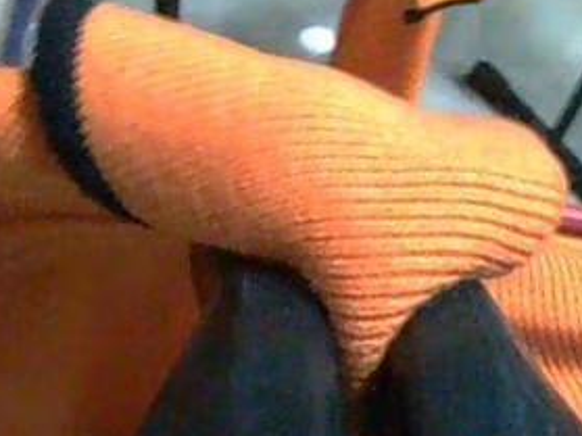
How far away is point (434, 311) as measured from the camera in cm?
7.2

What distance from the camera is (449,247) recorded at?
0.074 metres

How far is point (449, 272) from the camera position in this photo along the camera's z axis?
74 millimetres

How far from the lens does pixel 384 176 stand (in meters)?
0.073

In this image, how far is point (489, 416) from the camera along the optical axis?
6.5 centimetres

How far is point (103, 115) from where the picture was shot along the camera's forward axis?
3.18 inches

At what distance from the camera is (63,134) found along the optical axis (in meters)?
0.084

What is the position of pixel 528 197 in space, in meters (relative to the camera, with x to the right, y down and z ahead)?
(0.022, -0.002, 0.080)

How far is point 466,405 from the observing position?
6.6 centimetres

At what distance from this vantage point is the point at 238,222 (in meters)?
0.076

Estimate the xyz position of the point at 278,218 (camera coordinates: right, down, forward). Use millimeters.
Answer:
(-1, 0, 74)
